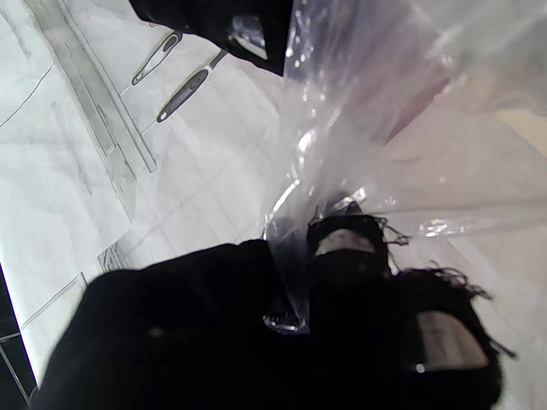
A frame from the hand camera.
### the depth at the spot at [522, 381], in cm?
35.2 centimeters.

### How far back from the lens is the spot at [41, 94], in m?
0.738 meters.

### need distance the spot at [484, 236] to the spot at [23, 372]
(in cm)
215.3 centimeters.

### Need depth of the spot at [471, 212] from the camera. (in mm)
393 millimeters.

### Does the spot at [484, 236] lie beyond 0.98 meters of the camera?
No.

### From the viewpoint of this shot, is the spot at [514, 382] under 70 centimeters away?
Yes.

